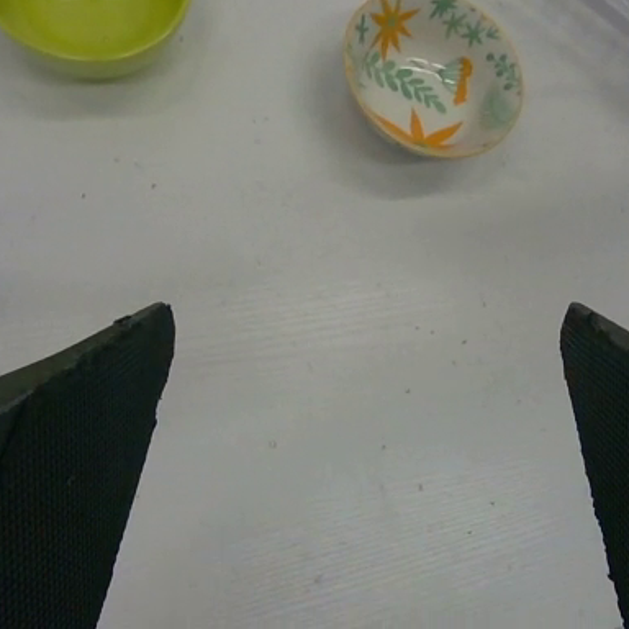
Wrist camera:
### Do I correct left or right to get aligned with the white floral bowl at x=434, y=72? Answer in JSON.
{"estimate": "right"}

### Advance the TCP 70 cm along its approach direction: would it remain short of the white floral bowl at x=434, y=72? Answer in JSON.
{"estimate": false}

